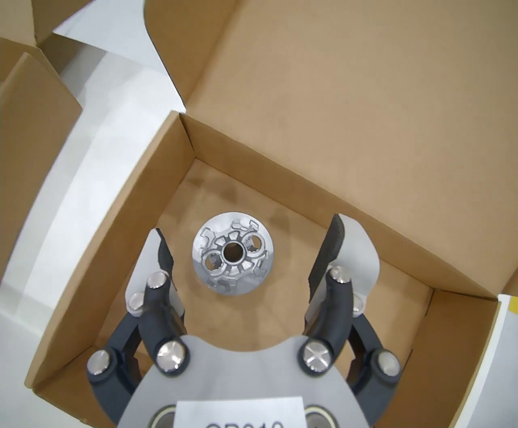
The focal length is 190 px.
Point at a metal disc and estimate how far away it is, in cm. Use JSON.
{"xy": [210, 248], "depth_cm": 13.3}
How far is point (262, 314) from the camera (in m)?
0.188
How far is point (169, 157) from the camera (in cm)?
15.1
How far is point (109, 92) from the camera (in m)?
0.205
